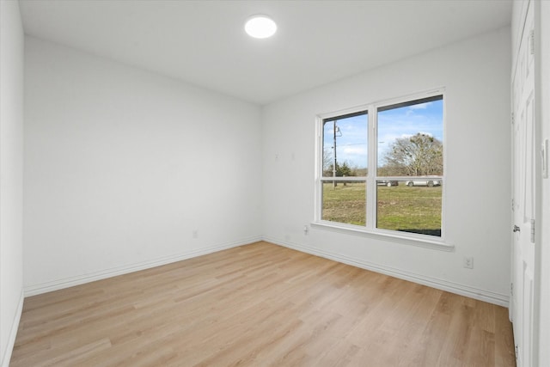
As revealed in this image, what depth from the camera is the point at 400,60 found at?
3139mm

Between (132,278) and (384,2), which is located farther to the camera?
(132,278)

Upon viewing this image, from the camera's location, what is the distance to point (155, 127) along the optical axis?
3.55 meters

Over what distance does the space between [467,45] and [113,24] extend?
370 cm

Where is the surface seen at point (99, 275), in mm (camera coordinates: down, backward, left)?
(1135, -3029, 2169)

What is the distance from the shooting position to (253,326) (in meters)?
2.08

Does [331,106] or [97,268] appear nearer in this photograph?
[97,268]

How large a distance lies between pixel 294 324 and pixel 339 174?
245cm

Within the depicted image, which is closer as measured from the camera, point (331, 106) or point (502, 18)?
point (502, 18)

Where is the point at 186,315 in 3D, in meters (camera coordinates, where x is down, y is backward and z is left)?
(1.21, -2.26, 0.82)

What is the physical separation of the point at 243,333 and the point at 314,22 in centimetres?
291

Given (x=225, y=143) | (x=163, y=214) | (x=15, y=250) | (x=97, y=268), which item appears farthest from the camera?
(x=225, y=143)

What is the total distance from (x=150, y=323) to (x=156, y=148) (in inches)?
92.3

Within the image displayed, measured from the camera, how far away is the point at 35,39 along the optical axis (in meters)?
2.66

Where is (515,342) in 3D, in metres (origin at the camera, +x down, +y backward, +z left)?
(1.15, -1.77, -1.73)

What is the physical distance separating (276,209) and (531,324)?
3.87 m

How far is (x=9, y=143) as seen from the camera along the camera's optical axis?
5.98 feet

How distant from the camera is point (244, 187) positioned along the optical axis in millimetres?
4758

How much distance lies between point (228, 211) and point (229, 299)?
2080 millimetres

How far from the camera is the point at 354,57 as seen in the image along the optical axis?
3084 millimetres

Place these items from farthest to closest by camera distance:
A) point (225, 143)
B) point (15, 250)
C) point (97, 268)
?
1. point (225, 143)
2. point (97, 268)
3. point (15, 250)

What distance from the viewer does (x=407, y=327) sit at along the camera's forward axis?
205cm

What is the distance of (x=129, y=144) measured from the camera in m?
3.30
